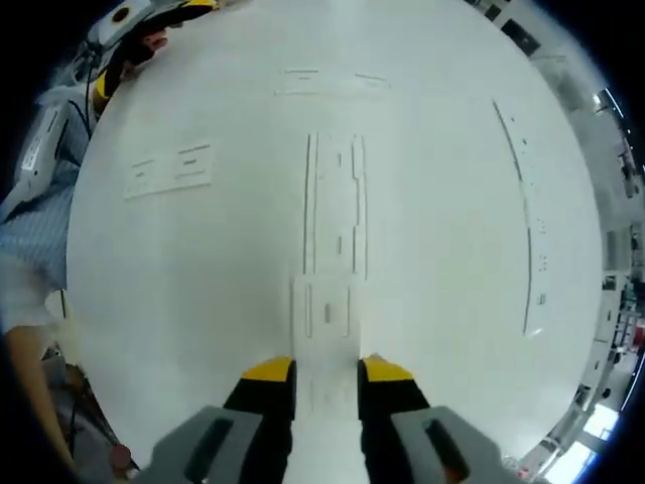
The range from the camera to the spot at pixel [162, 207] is 128 mm.
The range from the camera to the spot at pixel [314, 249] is 133 mm.
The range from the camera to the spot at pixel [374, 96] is 141 mm.
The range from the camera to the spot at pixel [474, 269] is 143 mm.
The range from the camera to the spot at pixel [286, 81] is 137 mm.
